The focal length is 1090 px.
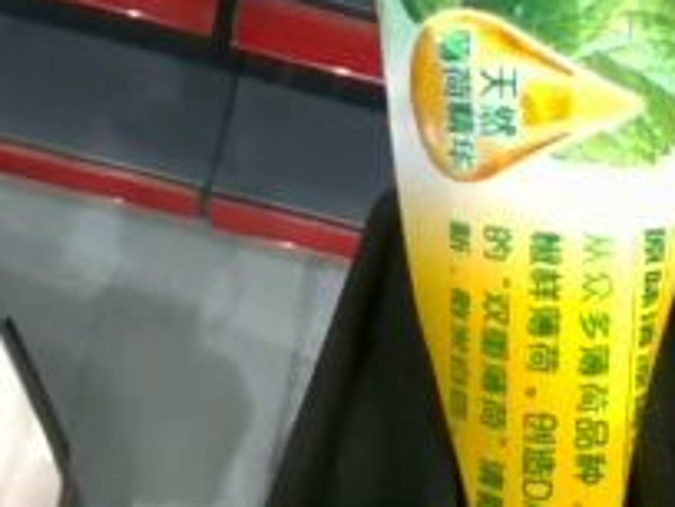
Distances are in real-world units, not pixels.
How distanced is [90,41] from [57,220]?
20.0 cm

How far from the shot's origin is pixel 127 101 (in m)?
1.075

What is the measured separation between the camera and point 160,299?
1.167 meters

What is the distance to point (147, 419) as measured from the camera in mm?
1159

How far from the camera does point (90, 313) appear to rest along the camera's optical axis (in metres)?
1.159

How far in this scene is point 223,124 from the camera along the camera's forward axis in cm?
108.0

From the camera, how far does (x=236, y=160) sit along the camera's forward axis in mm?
1078

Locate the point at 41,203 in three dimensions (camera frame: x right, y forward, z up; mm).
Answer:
(-311, 1162, 51)

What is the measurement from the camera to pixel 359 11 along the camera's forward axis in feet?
2.245

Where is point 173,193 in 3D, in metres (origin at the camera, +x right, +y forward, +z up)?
(-0.163, 1.090, 0.058)

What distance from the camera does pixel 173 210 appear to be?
3.666ft

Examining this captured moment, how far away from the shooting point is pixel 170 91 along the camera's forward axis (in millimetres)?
1079

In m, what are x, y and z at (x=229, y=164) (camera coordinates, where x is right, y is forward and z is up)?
(-0.107, 1.077, 0.087)
